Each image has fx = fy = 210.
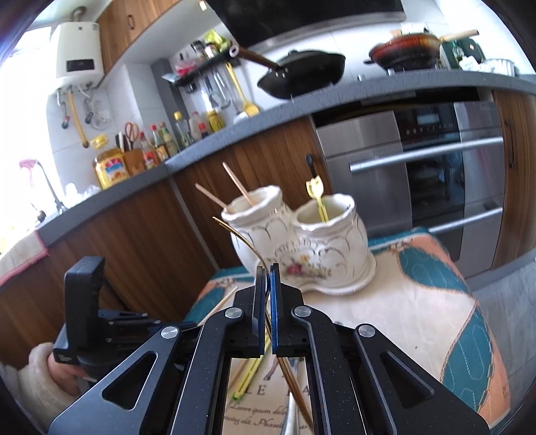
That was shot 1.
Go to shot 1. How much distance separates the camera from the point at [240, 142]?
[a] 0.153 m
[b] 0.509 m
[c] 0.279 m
[b]
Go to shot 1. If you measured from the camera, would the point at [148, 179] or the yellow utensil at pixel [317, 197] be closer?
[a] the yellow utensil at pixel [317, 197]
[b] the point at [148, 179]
[a]
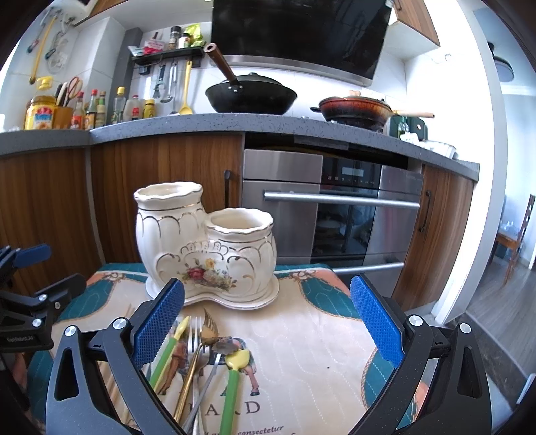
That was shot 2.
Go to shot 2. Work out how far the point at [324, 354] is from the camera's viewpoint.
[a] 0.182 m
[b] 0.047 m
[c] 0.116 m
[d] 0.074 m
[a]
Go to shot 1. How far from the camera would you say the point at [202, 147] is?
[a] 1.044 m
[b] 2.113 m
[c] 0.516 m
[c]
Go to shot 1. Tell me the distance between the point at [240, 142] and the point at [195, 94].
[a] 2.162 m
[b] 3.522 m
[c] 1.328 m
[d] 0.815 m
[d]
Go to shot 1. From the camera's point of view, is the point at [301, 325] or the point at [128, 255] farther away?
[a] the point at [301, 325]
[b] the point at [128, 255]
[b]
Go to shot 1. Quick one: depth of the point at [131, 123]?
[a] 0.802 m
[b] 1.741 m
[a]
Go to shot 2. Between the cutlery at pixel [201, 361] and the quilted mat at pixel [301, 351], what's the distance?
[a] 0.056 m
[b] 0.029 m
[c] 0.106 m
[c]
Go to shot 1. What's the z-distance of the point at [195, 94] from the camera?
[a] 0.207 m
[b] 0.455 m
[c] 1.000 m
[c]
